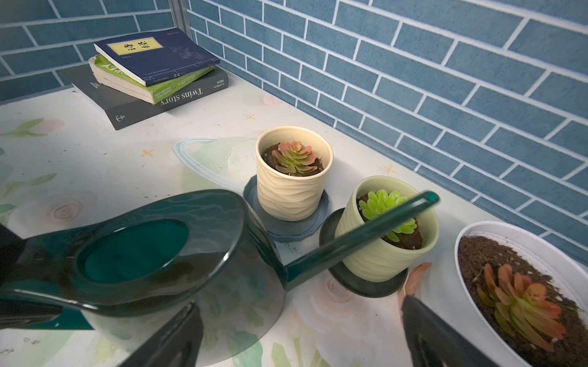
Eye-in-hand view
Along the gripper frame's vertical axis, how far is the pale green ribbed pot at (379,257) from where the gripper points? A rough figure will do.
3 inches down
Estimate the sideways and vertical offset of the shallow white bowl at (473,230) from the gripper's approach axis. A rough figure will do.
7 inches right and 2 inches down
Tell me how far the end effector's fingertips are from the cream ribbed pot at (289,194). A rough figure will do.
7 inches
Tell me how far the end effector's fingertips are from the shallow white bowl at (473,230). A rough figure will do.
9 inches
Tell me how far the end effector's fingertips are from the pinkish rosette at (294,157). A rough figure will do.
8 inches
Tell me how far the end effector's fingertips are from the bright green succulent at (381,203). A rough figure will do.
7 inches
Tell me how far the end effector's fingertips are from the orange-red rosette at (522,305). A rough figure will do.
9 inches
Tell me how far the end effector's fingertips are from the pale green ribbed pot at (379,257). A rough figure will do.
6 inches
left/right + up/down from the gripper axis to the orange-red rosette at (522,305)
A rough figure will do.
8 inches right and 3 inches down
